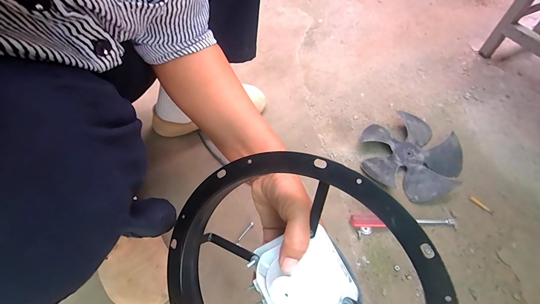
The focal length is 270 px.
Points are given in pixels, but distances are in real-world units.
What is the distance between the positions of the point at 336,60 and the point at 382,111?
0.642 ft

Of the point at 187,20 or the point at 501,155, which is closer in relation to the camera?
the point at 187,20

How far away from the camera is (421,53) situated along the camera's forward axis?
2.320ft

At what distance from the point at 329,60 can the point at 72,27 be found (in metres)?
0.626

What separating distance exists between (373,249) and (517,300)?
21.4 centimetres

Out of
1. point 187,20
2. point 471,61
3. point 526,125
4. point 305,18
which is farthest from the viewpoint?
point 305,18

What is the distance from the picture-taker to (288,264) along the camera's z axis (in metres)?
0.236

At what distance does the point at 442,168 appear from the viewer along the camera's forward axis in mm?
516

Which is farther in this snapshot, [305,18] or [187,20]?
[305,18]

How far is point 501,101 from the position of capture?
60.6cm

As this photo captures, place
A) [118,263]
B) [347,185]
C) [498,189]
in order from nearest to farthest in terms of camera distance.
[347,185], [118,263], [498,189]

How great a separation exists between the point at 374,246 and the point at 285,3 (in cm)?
76.3

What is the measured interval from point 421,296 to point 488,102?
1.530 ft

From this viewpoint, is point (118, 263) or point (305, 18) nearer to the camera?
point (118, 263)

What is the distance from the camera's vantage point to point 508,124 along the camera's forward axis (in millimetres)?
573

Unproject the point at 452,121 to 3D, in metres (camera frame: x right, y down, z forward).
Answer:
(0.401, -0.066, 0.589)

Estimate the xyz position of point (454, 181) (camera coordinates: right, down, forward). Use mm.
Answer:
(337, 54, 491)

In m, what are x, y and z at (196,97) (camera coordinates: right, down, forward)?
(-0.085, -0.063, 0.310)

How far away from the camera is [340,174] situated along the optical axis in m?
0.202

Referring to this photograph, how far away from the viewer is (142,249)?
41.9cm

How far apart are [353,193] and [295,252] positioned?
0.076 m

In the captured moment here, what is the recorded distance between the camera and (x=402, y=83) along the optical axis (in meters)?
0.652

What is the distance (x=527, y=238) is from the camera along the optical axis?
0.451 m
